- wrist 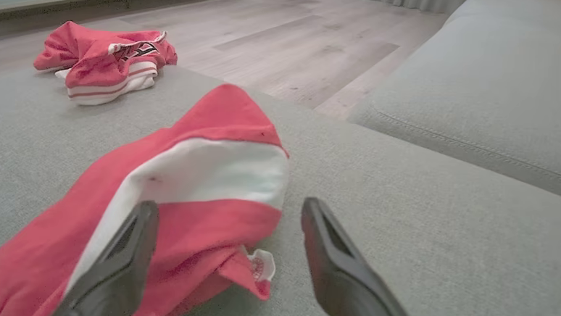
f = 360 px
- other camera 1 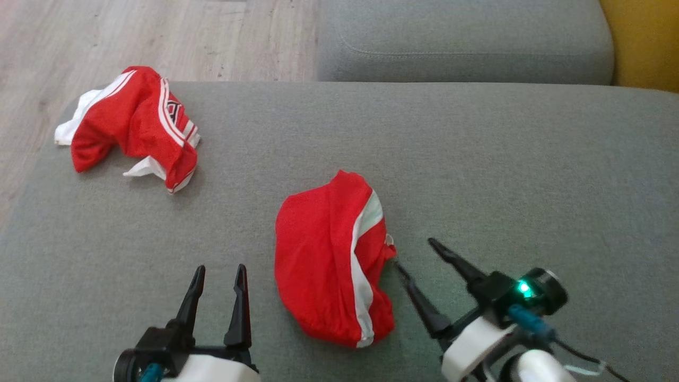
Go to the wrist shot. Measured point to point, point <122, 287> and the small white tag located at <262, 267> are 0.14 metres apart.
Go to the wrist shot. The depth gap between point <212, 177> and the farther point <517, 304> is 0.06 metres.
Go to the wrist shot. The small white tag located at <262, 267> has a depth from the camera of 0.21 metres.
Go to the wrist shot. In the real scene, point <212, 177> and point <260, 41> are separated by 1.98 metres, point to point.
